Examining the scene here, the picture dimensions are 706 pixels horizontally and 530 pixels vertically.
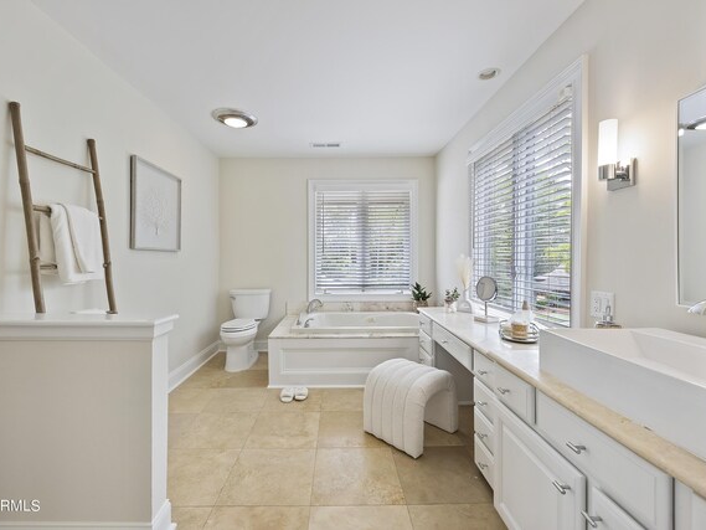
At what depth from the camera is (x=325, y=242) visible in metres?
4.01

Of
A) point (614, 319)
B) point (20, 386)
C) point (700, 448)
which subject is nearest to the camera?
point (700, 448)

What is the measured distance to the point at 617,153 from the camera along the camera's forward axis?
1.39 m

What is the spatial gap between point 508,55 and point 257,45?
4.82ft

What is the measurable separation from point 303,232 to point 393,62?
229 cm

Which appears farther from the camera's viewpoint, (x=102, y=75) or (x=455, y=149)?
(x=455, y=149)

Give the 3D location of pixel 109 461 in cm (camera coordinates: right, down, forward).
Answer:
(-95, 76, 122)

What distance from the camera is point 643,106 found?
1294 mm

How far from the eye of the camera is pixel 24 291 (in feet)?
4.83

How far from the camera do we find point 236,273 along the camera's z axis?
3919mm

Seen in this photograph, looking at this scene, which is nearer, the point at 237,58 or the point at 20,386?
the point at 20,386

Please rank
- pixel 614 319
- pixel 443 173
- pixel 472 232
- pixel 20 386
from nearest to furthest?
pixel 20 386, pixel 614 319, pixel 472 232, pixel 443 173

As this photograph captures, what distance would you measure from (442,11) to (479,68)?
24.5 inches

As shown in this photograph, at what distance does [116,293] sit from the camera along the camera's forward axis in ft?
6.91

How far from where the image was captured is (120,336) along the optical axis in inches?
47.7

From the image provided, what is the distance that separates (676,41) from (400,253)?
300 cm

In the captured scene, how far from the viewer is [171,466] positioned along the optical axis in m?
1.79

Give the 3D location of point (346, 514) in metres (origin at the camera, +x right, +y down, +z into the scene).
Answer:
(-0.03, 1.14, 1.49)

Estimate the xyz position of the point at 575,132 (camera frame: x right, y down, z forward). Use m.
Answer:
(1.07, -0.64, 1.63)

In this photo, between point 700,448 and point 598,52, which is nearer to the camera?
point 700,448

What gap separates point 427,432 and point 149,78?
3049mm

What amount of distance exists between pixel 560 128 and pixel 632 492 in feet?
5.37

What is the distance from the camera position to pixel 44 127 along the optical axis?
158 centimetres
